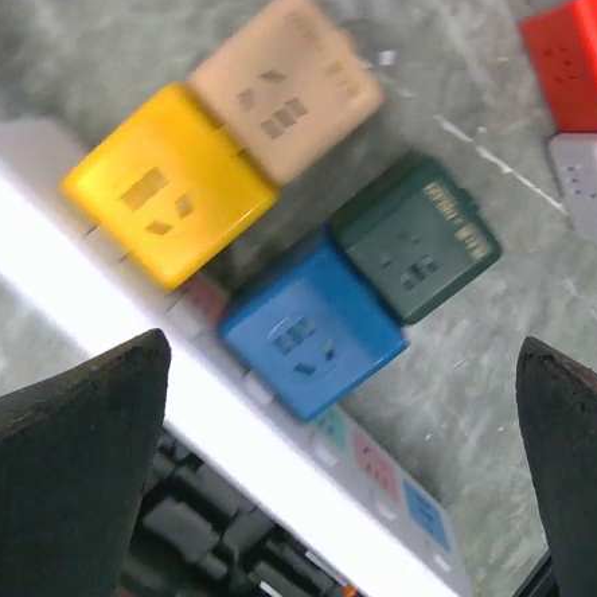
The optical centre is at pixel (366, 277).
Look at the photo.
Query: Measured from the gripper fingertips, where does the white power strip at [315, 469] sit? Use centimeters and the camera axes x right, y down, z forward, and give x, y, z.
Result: -1.5, 6.3, 9.3
